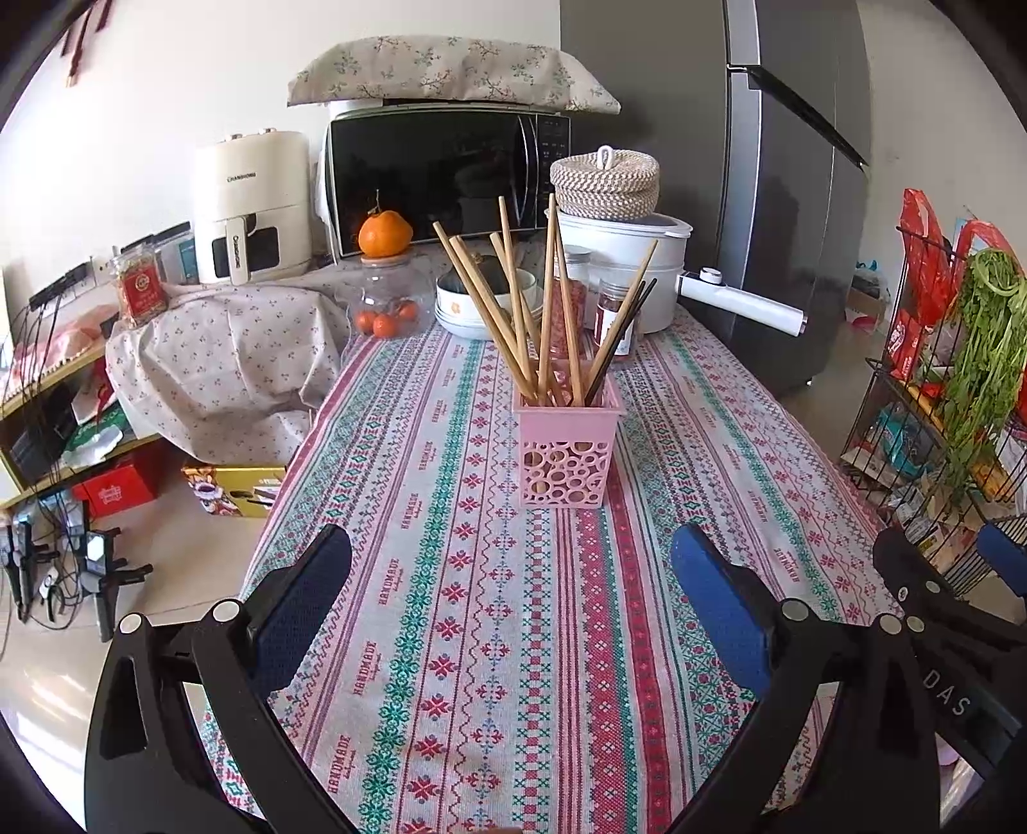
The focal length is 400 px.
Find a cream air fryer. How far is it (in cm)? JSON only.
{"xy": [251, 187], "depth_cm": 47.5}
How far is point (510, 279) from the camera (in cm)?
29.2
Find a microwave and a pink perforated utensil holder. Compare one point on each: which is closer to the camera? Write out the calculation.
Microwave: at (425, 160), depth ≈ 55.6 cm
Pink perforated utensil holder: at (565, 447), depth ≈ 28.3 cm
Comparison: 28.3 < 55.6
Closer: pink perforated utensil holder
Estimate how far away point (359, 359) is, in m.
0.532
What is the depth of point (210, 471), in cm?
59.5
